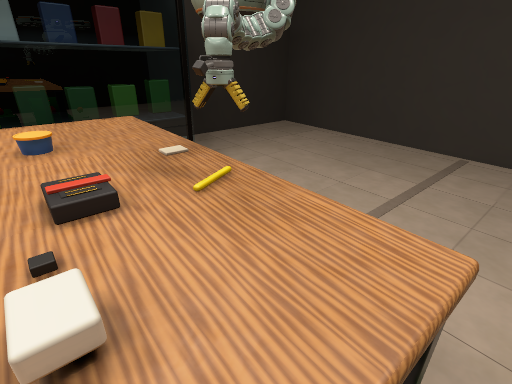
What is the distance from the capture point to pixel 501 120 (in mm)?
3453

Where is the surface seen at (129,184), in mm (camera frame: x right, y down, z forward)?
(-350, -21, 790)

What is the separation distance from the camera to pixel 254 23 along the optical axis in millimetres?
861

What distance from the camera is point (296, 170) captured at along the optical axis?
335.2 cm

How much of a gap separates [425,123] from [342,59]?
173.1 cm

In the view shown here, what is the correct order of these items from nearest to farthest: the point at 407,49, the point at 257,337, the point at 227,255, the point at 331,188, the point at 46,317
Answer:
the point at 46,317 < the point at 257,337 < the point at 227,255 < the point at 331,188 < the point at 407,49

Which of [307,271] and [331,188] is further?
[331,188]

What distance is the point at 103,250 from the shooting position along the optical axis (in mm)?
518

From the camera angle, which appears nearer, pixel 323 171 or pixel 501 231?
pixel 501 231

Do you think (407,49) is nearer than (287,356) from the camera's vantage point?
No

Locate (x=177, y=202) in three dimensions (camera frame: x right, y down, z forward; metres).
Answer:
(-0.191, 0.026, 0.695)

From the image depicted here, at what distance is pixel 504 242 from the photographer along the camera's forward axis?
206.1 centimetres

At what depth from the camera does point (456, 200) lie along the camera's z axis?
2681 millimetres

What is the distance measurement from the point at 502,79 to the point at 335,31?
8.227 feet

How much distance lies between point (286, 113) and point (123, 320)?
19.832 feet

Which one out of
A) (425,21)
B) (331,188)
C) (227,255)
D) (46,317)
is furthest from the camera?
(425,21)

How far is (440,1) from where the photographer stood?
3.601 metres

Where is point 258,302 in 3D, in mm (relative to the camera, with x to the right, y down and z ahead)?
(4, 159, 412)

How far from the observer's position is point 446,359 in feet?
4.070

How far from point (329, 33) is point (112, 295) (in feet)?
17.940

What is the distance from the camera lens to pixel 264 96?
558.3 centimetres

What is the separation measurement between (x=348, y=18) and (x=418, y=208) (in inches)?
139.24

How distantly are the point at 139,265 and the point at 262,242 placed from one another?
221 millimetres
